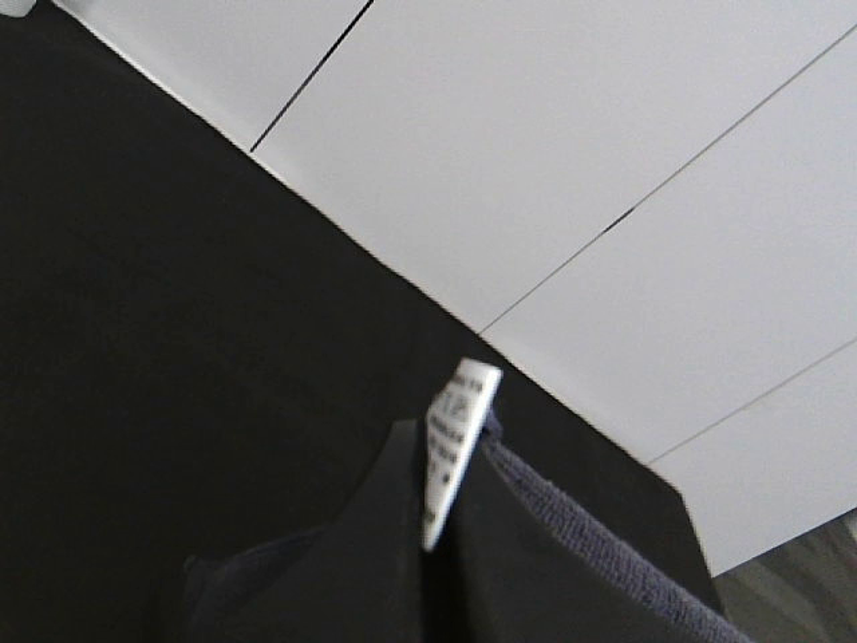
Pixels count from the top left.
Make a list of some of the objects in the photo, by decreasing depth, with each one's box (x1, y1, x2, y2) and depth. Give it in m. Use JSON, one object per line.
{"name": "white cabinet", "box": [653, 343, 857, 573], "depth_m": 1.062}
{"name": "white cabinet", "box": [486, 35, 857, 462], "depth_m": 0.878}
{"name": "white cabinet", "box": [257, 0, 857, 330], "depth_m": 0.803}
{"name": "white cabinet", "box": [58, 0, 364, 150], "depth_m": 0.766}

